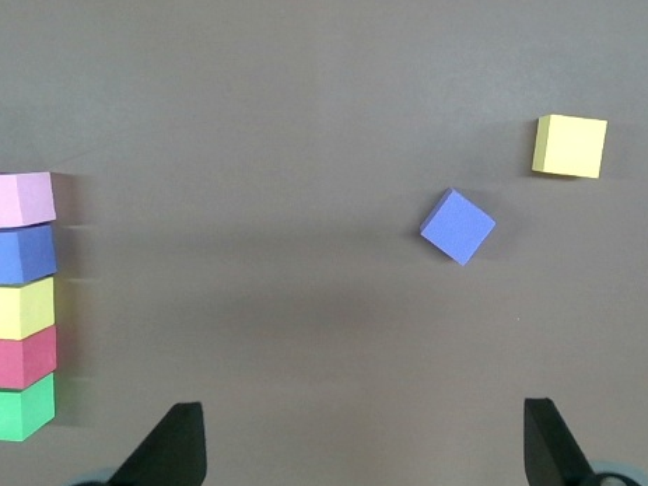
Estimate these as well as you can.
Question: What's the actual width across the purple block at pixel [458, 224], in cm?
Answer: Approx. 6 centimetres.

